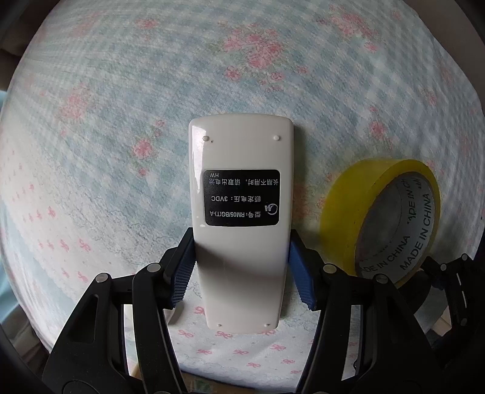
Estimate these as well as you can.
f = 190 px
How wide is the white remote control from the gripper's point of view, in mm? 54mm
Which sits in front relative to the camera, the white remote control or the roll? the white remote control
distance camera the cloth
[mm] 103mm
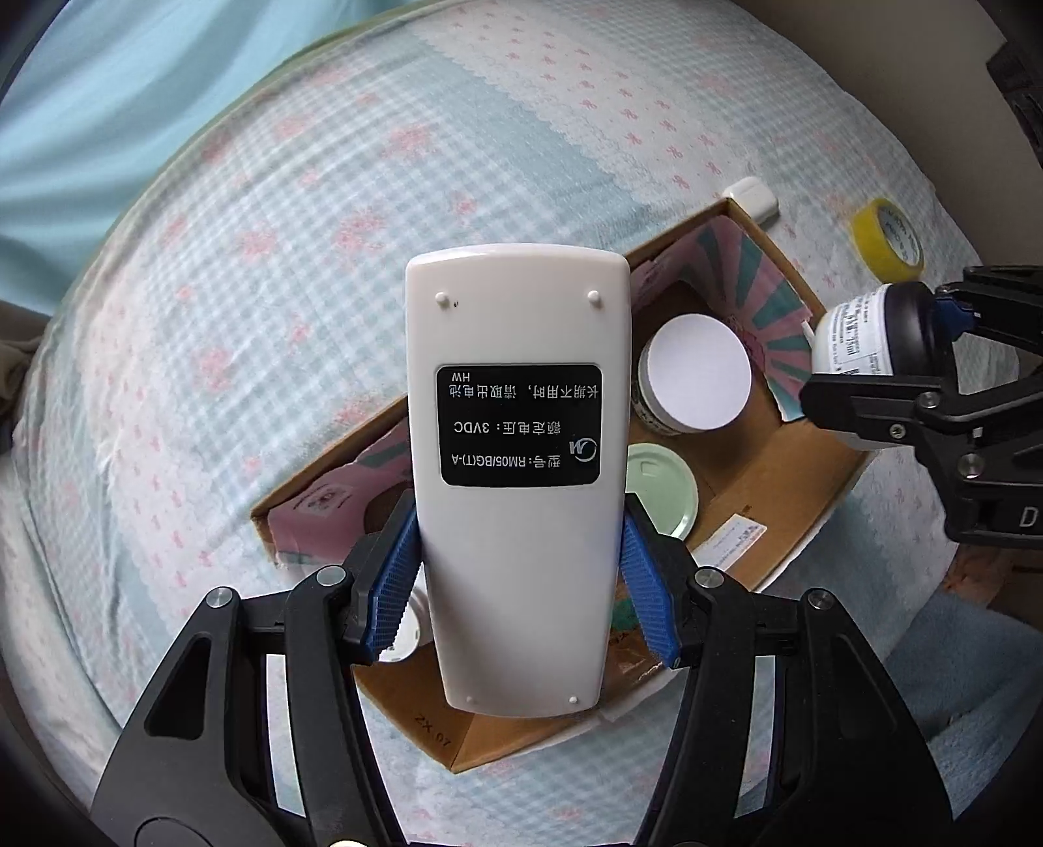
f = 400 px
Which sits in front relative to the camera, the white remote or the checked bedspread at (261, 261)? the white remote
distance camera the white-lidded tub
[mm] 213mm
